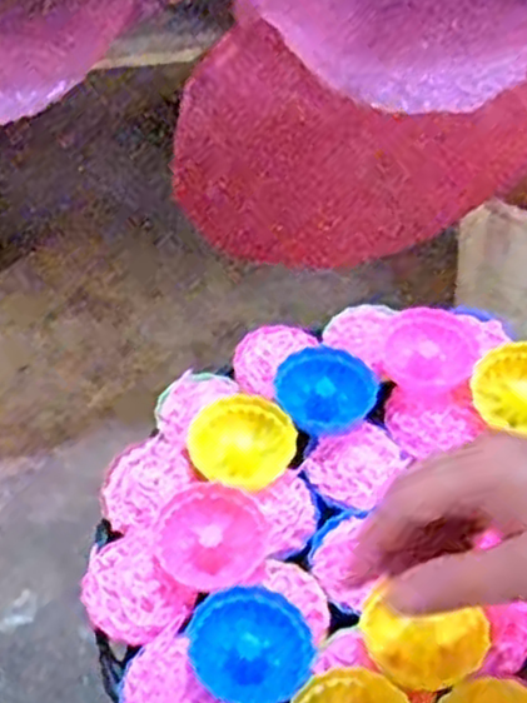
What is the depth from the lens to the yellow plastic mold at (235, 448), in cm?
53.6
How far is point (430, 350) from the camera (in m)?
0.565
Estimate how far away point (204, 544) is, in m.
0.485
